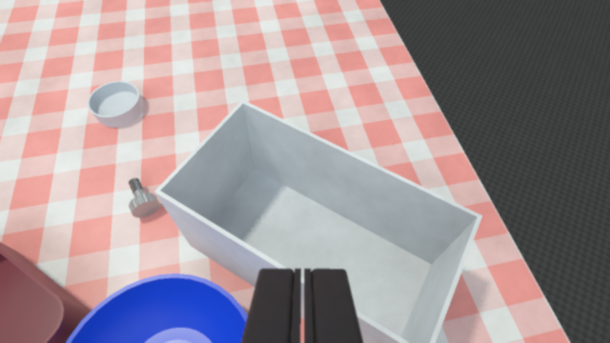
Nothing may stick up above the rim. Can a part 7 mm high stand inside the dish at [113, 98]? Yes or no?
Yes.
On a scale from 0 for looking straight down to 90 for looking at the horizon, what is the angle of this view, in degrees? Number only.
33
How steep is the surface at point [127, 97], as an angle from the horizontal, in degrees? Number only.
1
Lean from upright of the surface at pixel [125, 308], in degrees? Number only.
30
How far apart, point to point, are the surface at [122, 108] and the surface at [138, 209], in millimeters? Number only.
139
